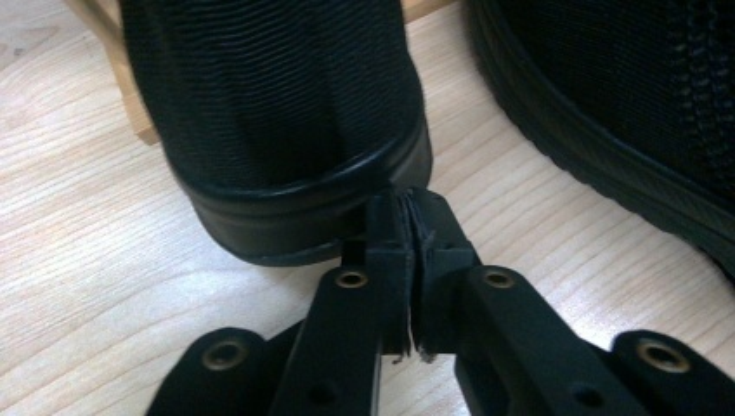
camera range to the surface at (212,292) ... 13.7 cm
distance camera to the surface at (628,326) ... 12.8 cm
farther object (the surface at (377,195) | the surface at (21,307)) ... the surface at (21,307)
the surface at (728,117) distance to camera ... 9.7 cm
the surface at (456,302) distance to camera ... 8.0 cm
